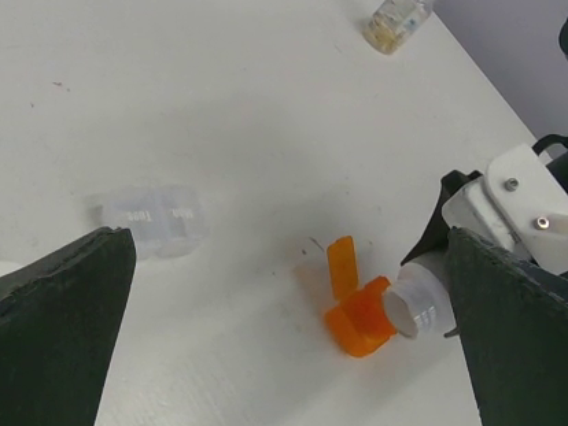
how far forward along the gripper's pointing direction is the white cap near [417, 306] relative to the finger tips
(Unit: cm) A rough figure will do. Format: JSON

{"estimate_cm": 7}

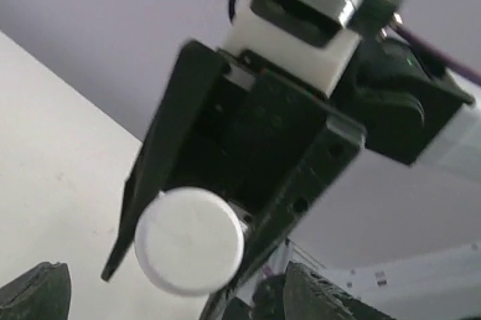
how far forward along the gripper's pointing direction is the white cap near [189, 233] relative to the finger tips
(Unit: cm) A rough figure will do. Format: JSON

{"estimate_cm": 4}

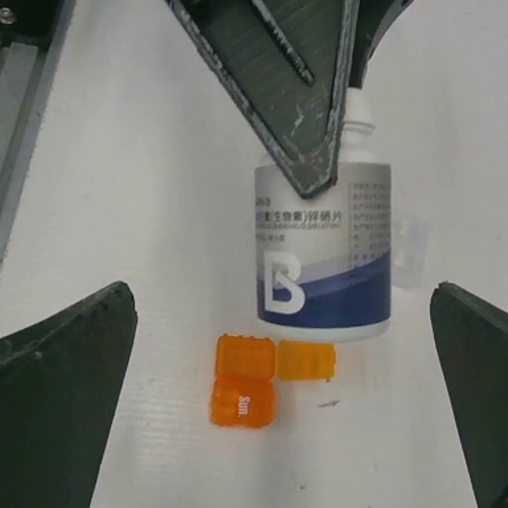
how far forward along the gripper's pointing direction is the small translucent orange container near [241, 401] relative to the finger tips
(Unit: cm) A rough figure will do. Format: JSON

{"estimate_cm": 4}

